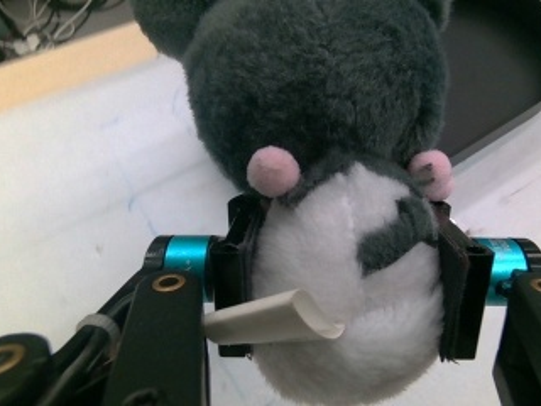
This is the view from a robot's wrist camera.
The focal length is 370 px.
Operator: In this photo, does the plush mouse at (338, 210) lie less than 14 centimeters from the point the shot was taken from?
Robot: Yes.
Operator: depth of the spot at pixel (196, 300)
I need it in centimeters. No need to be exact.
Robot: 7
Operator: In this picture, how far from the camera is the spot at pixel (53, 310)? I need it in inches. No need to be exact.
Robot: 8
